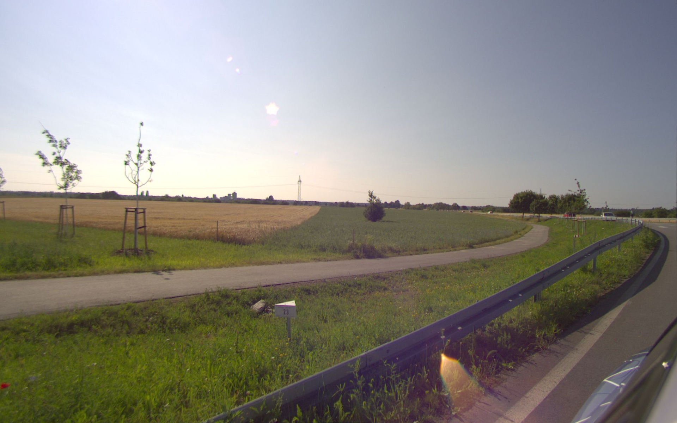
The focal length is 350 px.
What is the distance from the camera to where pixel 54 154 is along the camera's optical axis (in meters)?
19.4

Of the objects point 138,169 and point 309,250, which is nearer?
point 138,169

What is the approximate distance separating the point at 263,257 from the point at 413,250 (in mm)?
10163

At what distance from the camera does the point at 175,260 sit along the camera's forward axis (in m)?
12.1

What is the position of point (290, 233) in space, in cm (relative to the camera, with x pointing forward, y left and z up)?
(2371, 295, -170)

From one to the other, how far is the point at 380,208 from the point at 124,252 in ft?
215

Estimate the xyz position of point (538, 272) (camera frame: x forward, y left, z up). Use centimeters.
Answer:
(773, -451, -139)

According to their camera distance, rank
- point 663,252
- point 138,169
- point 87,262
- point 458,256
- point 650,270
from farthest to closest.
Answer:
point 458,256 → point 138,169 → point 663,252 → point 87,262 → point 650,270

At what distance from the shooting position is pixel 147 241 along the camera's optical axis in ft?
57.5

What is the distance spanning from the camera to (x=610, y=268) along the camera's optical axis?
8280 millimetres

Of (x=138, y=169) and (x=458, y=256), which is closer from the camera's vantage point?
(x=138, y=169)

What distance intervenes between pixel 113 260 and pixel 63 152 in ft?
41.3

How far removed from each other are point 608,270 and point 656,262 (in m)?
2.94

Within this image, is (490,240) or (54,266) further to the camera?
(490,240)

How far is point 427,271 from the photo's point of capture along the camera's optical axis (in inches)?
481

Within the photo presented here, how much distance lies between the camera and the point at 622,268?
8.60 metres

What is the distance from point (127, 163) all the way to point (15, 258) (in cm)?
514

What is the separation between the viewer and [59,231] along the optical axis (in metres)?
20.2

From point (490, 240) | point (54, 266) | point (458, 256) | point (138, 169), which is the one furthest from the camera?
point (490, 240)

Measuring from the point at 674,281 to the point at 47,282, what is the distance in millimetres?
13626

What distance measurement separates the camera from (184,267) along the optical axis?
10.7 m

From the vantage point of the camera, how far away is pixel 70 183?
2009 centimetres

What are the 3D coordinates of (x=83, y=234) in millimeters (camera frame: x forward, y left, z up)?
(20322, 14558, -1509)
